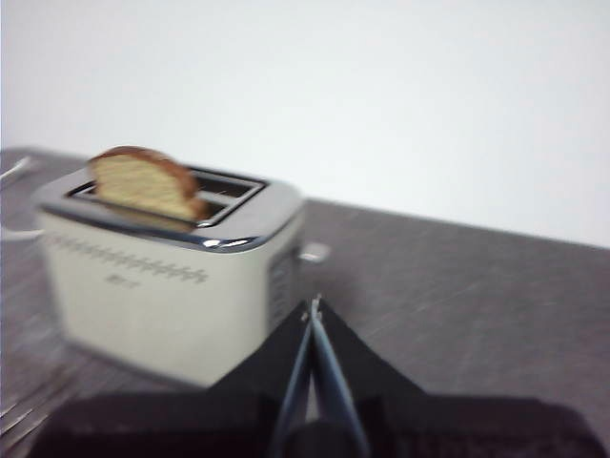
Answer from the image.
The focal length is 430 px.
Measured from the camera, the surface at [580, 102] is 26 inches away.
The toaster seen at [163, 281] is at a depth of 15 inches.
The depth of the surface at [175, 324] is 16 inches.
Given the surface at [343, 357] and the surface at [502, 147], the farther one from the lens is the surface at [502, 147].
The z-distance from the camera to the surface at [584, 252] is 28 inches.
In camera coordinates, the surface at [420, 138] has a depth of 30 inches.
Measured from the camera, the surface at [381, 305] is 23 inches away.
